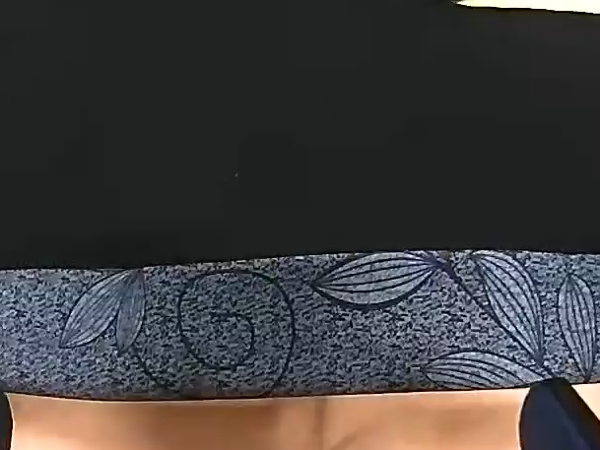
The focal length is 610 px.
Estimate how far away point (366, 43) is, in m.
0.263
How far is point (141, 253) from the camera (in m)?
0.265
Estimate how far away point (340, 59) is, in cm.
26.4
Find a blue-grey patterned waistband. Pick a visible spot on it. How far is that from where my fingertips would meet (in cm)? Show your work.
Where the fingertips would meet: pixel (274, 377), depth ~ 12.9 cm
Blue-grey patterned waistband: pixel (373, 321), depth ~ 24.9 cm
Ahead = object depth - fingertip depth = 24.9 - 12.9 = 12.0 cm
Right of the fingertips ~ 4.2 cm
Down from the fingertips ~ 1.0 cm
Total distance = sqrt(ahead**2 + right**2 + down**2) = sqrt(12.0**2 + 4.2**2 + 1.0**2) = 12.8 cm
